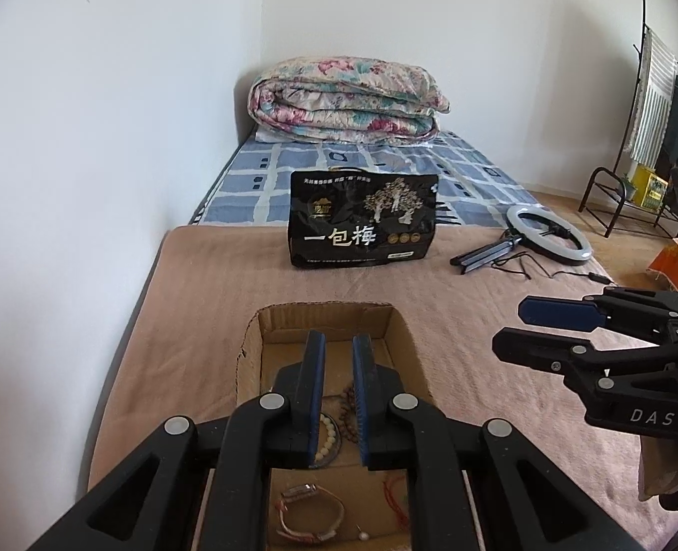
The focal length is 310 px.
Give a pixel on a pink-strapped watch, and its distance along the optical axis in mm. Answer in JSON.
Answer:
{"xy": [309, 511], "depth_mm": 213}

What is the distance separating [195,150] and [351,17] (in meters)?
1.095

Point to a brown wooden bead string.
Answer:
(348, 398)

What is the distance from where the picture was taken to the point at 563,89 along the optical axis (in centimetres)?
126.6

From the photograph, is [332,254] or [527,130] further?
[527,130]

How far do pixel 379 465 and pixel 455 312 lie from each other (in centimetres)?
39.6

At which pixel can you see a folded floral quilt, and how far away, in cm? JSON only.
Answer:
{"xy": [346, 101], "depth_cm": 94.8}

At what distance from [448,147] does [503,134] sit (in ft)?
2.186

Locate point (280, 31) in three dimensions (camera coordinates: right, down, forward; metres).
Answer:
(-0.271, -1.126, 1.079)

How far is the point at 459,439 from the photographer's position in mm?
67

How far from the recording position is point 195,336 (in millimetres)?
358

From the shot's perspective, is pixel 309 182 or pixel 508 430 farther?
pixel 309 182

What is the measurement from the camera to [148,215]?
422 millimetres

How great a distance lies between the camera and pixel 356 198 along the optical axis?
17.20 inches

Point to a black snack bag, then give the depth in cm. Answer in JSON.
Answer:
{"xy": [363, 221], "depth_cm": 45.5}

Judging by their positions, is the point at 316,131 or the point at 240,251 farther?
the point at 316,131

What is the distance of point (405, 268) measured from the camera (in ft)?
1.639

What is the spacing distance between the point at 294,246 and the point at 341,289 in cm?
9.3

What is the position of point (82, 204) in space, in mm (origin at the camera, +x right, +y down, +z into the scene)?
(-294, -78, 255)

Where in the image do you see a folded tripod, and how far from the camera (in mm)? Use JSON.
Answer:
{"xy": [487, 255], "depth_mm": 518}

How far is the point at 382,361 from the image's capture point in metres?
0.351

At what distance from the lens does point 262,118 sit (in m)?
0.921

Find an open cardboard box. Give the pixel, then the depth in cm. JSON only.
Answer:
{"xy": [398, 331], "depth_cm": 33.5}
